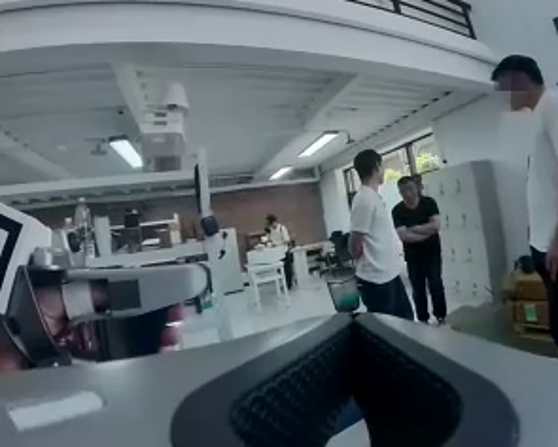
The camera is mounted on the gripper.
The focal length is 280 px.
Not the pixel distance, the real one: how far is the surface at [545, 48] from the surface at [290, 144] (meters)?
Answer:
3.62
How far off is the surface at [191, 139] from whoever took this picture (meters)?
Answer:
4.03
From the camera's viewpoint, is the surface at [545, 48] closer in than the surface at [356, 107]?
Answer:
yes
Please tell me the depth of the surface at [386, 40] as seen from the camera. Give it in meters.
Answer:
1.86
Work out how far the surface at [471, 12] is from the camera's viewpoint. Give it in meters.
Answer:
2.41
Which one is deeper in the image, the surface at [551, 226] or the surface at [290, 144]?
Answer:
surface at [290, 144]
